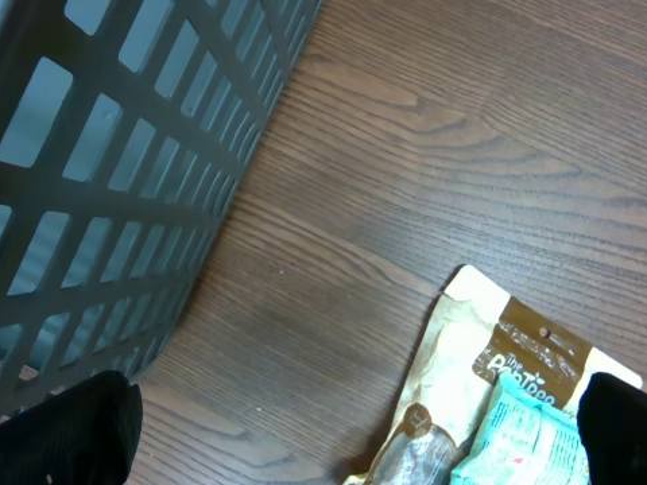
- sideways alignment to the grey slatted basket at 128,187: left 8.2 centimeters
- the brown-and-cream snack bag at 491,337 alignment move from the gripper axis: right 10.4 centimeters and down 12.3 centimeters
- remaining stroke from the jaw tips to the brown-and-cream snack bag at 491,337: 17.8 centimeters
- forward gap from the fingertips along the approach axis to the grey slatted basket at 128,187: 8.9 centimeters
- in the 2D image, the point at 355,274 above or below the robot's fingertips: above
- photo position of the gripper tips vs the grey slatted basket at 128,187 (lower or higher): lower
